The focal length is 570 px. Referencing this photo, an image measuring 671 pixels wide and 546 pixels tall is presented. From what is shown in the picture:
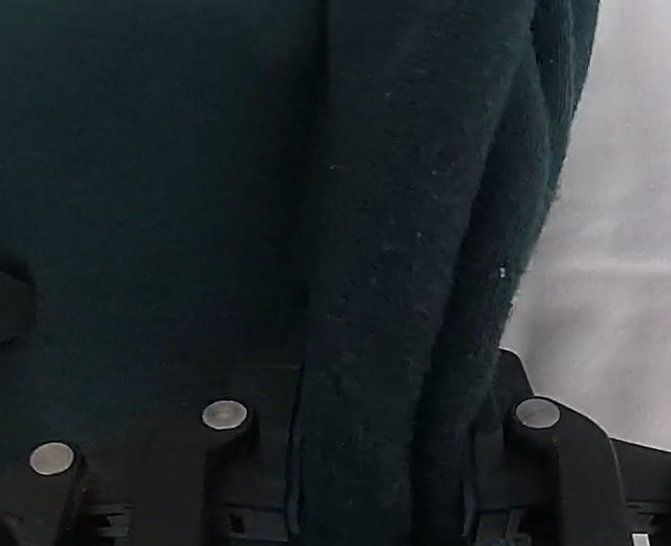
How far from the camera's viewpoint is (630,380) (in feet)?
0.51

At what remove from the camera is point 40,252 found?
166 mm

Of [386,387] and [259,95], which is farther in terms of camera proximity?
[259,95]

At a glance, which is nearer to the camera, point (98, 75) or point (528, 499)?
point (528, 499)

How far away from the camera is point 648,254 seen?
0.16 meters

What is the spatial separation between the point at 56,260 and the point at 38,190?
0.078 feet

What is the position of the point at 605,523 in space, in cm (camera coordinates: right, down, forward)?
(3.2, 3.2, 6.1)

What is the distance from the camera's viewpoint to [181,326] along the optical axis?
0.16 m

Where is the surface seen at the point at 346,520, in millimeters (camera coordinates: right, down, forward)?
(1, 39, 85)

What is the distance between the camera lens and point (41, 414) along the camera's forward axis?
0.16 m

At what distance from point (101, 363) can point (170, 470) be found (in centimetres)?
10.2

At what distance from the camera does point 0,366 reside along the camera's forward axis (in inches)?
6.43

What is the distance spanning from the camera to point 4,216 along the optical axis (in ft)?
0.55

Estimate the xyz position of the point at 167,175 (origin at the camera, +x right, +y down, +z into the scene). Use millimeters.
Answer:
(-51, -28, 166)

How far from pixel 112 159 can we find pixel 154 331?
5.4 cm

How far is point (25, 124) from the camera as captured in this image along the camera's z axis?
0.17 m

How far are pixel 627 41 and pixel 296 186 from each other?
12.0 centimetres

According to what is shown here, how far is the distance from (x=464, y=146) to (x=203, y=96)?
0.335 ft

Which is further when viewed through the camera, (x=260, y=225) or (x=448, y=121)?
(x=260, y=225)

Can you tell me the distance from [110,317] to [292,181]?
0.07 metres

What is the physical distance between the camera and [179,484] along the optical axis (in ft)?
0.23
